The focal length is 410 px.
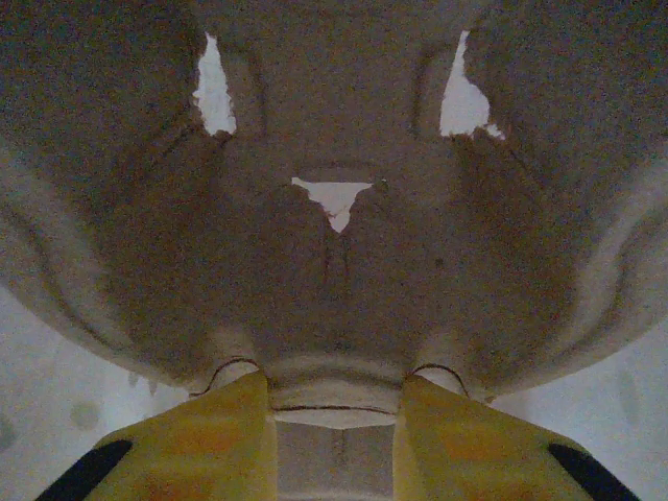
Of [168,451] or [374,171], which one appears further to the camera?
[374,171]

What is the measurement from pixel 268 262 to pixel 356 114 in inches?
2.20

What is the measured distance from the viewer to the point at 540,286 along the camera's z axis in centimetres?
9.0

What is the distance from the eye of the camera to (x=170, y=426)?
68 mm

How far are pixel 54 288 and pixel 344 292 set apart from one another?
0.062 metres

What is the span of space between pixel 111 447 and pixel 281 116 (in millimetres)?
100

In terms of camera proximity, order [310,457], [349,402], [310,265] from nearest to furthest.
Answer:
[349,402]
[310,265]
[310,457]

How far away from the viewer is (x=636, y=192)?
0.068m

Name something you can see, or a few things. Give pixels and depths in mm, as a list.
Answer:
- brown pulp cup tray (334,261): 109 mm

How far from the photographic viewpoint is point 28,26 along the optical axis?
67 mm

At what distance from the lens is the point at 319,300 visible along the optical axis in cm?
10.1

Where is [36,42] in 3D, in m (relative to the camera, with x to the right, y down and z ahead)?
(-0.049, -0.035, 0.068)

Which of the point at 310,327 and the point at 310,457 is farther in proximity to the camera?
the point at 310,457

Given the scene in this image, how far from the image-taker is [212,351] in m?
0.095

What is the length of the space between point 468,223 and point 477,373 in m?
0.041

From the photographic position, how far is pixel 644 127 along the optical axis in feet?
0.216

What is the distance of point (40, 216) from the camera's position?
0.073 m

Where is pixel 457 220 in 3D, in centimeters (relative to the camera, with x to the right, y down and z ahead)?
(3.6, -0.8, 11.6)
